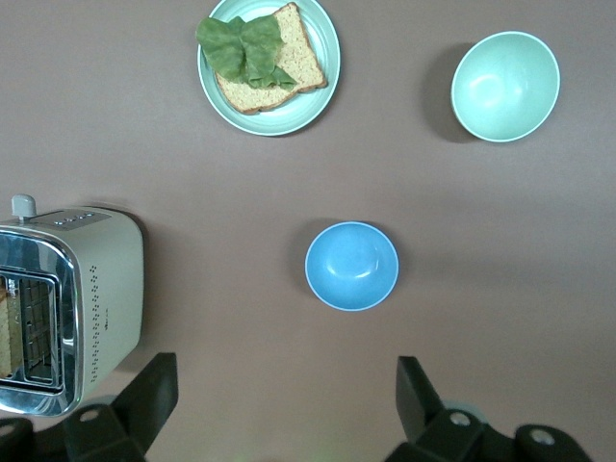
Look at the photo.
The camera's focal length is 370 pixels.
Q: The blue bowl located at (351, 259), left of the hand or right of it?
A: I'd say right.
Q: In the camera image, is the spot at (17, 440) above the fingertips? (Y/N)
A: N.
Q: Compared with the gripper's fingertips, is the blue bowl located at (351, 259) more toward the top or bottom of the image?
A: The blue bowl located at (351, 259) is closer to the top edge than the gripper's fingertips.
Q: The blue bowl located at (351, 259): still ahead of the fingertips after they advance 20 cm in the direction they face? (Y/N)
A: Y.
